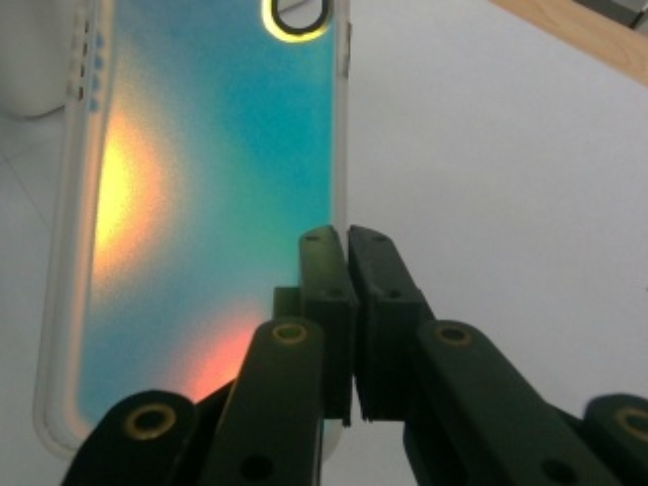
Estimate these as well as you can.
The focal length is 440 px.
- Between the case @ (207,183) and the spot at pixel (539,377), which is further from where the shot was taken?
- The spot at pixel (539,377).
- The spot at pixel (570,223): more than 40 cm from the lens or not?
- No
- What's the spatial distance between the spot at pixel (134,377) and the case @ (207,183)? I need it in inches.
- Roughly 1.8 in.
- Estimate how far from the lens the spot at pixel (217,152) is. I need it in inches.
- 4.0 in from the camera.
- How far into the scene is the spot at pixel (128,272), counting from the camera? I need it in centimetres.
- The spot at pixel (128,272) sits about 9.7 cm away.
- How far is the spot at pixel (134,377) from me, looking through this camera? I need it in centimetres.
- 9.4 cm, roughly.
